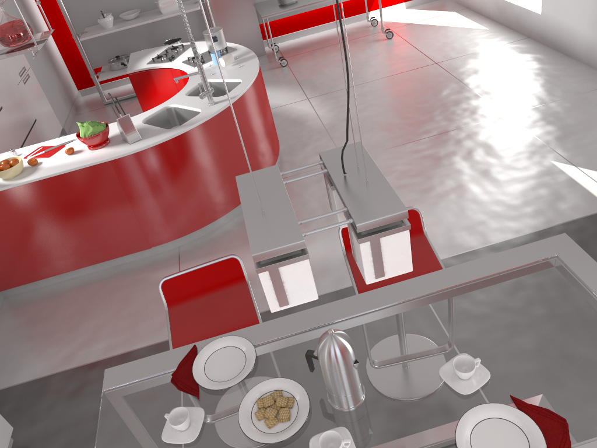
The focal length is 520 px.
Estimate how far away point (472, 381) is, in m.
1.476
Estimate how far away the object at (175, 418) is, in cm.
152.2
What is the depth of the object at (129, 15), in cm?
643.3
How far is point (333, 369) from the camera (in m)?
1.377
